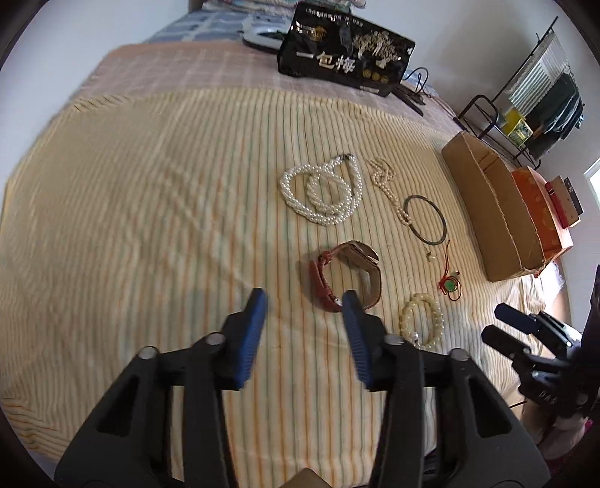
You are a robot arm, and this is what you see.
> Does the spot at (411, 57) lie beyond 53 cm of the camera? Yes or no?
Yes
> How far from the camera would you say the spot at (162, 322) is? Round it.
Approximately 14 cm
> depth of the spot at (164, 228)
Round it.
Approximately 17 cm
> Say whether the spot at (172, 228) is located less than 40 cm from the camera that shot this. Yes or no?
Yes
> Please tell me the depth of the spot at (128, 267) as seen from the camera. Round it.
Approximately 15 cm
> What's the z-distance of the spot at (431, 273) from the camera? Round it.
Approximately 23 cm
